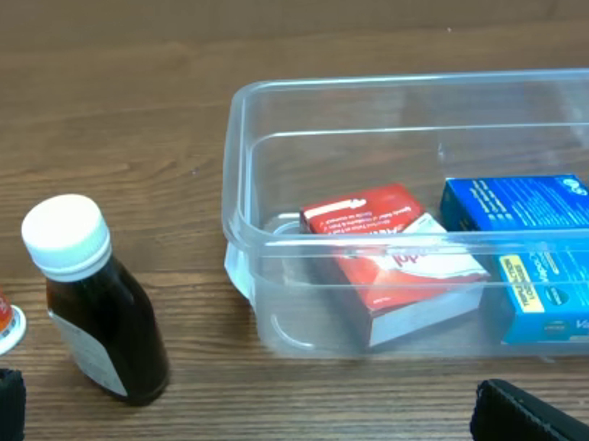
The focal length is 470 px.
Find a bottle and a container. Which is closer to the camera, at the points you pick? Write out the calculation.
Bottle: at (99, 304), depth ≈ 18.9 cm
Container: at (335, 136), depth ≈ 28.5 cm
Compare the depths: 18.9 < 28.5
Answer: bottle
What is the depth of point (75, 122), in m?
0.446
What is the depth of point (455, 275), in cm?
19.9
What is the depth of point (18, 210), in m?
0.355
